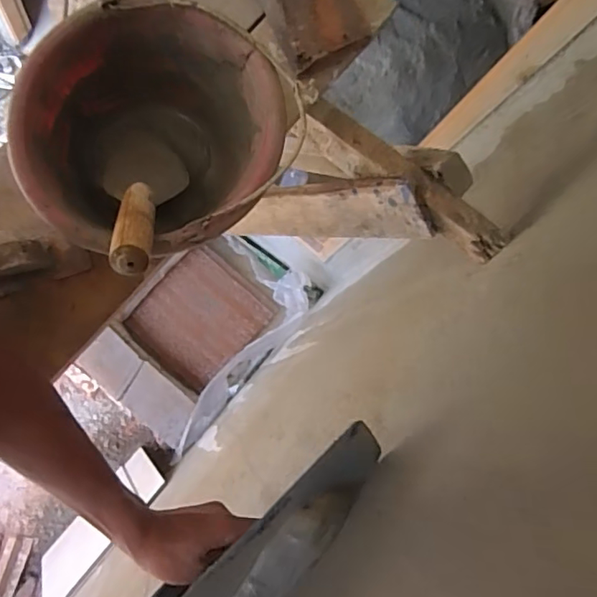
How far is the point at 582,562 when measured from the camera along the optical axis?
289 millimetres

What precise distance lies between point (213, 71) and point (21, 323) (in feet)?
1.16

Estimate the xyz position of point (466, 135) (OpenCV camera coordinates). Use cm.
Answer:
(32.5, -33.1, 119.8)

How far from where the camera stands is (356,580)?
1.463 feet

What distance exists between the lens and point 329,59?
67.8cm

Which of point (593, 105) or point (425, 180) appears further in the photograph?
point (593, 105)

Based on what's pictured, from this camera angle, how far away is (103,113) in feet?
1.92

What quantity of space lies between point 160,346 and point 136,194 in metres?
2.09

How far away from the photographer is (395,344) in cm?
85.1

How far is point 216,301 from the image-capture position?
2.65 meters

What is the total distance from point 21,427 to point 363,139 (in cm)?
55.4

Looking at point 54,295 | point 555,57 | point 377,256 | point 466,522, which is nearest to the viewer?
point 466,522

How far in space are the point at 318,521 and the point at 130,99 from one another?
473mm

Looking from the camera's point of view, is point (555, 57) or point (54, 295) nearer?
point (54, 295)

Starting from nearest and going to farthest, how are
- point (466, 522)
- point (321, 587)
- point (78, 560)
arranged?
1. point (466, 522)
2. point (321, 587)
3. point (78, 560)

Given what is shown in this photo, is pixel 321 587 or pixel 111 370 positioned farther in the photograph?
pixel 111 370

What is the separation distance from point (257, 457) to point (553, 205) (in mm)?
644

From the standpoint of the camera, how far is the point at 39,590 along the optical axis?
217.9 cm

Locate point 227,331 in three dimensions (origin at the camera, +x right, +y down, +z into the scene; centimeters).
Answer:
(-35.4, 15.7, 262.4)

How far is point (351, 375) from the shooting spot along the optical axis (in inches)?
36.65

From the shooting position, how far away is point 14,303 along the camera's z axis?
0.58m

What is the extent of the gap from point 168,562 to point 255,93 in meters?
0.44

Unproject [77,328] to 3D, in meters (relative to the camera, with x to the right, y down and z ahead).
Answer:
(-0.256, 0.035, 0.602)
